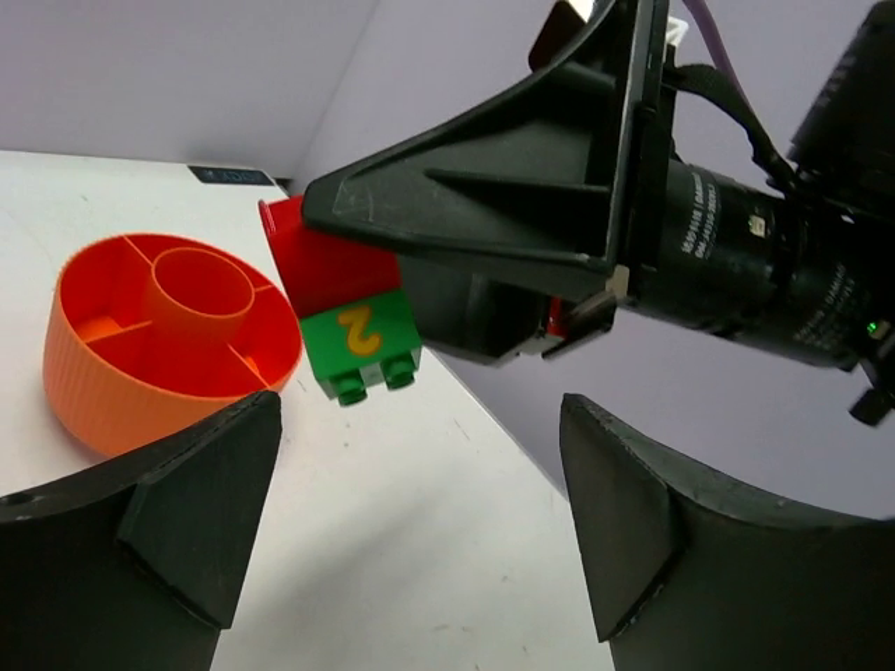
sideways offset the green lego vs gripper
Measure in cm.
left by 1.6 cm
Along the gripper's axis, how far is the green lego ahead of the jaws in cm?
1.5 cm
